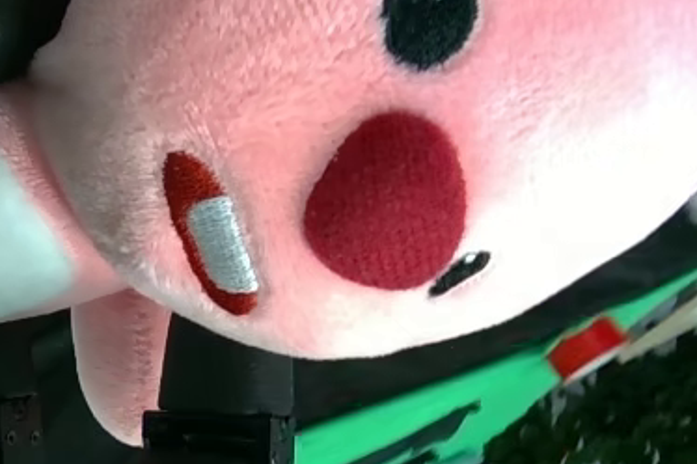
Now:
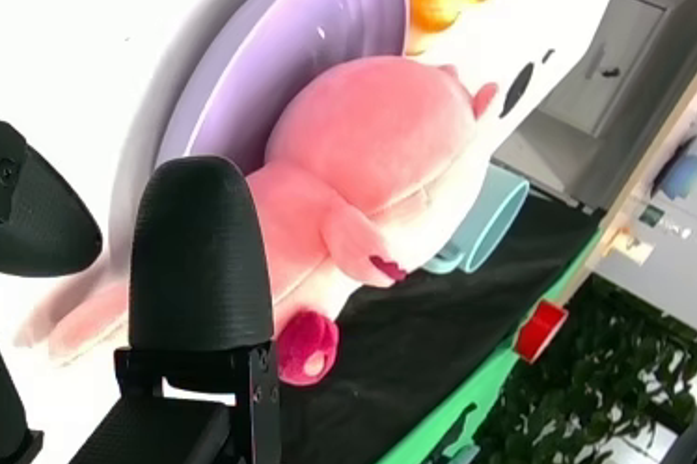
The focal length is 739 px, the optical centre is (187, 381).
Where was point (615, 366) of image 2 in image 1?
[687, 435]
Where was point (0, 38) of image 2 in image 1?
out of view
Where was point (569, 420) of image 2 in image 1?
out of view
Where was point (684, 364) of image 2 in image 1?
out of view
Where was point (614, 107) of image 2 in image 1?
out of view
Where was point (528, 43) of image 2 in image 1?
out of view
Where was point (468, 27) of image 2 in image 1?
out of view
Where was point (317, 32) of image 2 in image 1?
out of view
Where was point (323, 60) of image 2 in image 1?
out of view
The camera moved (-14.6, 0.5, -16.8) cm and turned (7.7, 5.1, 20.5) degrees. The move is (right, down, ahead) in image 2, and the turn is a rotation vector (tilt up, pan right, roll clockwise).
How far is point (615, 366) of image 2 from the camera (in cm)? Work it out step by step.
Same point in image 1: (687, 435)
Lens distortion: too large to triangulate
Depth ≈ 362.3 cm
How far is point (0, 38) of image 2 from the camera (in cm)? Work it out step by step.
Same point in image 1: out of view, so can't triangulate
Depth ≈ 22.7 cm
